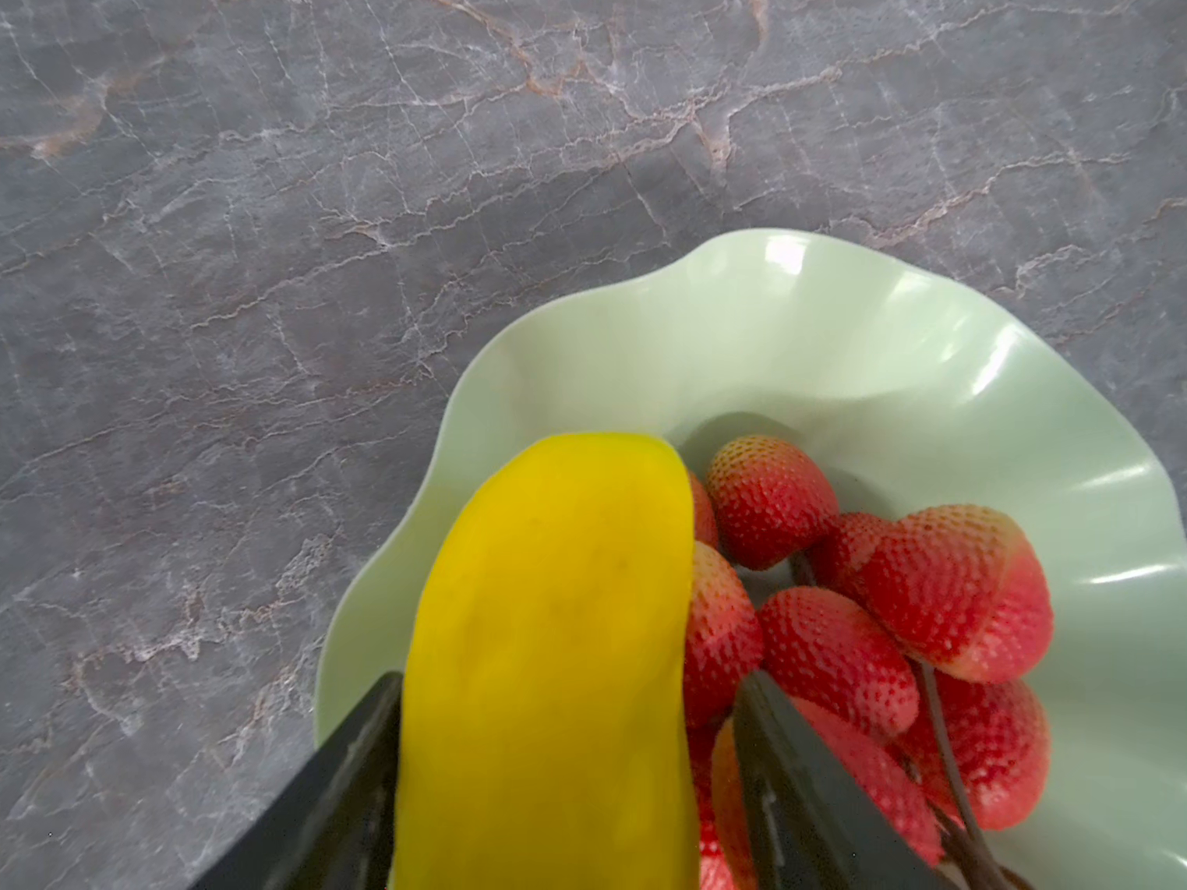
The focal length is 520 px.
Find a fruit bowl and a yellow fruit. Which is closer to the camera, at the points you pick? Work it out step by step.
Fruit bowl: at (866, 344), depth ~ 15.5 cm
Yellow fruit: at (542, 643), depth ~ 8.3 cm
Depths: 8.3 < 15.5
Closer: yellow fruit
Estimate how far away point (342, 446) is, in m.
0.18
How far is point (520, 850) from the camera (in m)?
0.07
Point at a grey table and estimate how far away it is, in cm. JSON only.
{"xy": [139, 280], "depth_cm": 17.6}
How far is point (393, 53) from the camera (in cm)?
19.9
